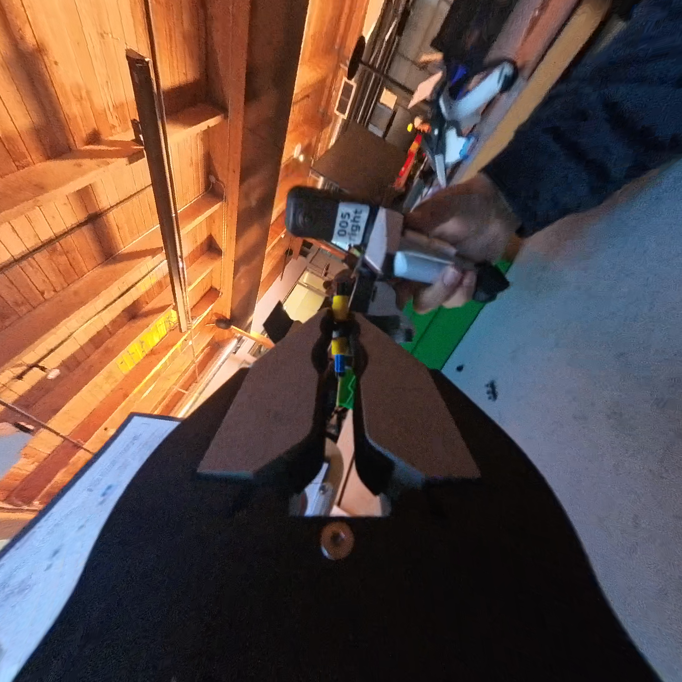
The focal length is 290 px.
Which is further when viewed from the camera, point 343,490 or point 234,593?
point 343,490

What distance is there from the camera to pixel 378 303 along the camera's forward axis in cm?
22.4

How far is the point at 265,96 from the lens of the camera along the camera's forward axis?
11.645ft

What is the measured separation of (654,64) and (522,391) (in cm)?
23.1

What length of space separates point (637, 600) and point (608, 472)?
2.15 inches

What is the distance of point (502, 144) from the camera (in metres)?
0.444

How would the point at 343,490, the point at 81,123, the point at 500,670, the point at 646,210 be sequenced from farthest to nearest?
the point at 81,123
the point at 343,490
the point at 646,210
the point at 500,670

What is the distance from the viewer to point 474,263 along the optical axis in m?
0.248

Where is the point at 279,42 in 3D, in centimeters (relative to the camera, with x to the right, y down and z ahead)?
(-68.0, -327.1, 313.9)

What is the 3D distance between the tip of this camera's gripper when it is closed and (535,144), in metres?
0.216

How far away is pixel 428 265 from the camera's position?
0.683 ft

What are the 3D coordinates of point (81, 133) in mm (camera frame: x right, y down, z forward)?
(-2295, -1833, 2531)

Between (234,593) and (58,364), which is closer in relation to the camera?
(234,593)

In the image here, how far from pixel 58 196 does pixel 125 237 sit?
4.412 feet

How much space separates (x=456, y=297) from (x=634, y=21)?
217 mm

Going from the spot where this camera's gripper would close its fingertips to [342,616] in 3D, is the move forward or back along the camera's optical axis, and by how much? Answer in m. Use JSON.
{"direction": "back", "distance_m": 0.110}

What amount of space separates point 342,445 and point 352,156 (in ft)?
3.939

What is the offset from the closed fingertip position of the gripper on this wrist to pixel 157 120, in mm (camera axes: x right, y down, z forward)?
(-1692, -2015, 2487)

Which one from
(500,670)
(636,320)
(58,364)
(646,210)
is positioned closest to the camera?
(500,670)

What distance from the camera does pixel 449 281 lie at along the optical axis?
0.717ft

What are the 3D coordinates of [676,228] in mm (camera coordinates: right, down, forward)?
(218, -73, 186)

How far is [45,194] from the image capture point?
2208 millimetres

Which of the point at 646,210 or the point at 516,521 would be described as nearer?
the point at 516,521

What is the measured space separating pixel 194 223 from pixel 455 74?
3676mm

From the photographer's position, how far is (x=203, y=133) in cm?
387.2

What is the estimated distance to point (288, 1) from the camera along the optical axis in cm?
288.6

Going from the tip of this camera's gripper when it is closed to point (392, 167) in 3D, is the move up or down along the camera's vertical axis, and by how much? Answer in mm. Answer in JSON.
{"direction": "up", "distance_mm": 784}
